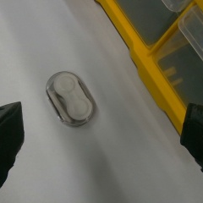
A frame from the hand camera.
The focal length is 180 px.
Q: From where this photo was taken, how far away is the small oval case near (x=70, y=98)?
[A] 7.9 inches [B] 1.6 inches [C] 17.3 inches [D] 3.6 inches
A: [A] 7.9 inches
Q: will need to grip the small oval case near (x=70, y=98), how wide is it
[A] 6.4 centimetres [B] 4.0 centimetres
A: [B] 4.0 centimetres
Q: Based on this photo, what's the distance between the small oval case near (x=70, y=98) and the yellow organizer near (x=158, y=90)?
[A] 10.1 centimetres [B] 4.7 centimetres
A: [A] 10.1 centimetres
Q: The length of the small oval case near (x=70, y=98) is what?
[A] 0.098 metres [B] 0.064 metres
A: [B] 0.064 metres
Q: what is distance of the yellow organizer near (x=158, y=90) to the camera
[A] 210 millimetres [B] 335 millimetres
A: [A] 210 millimetres
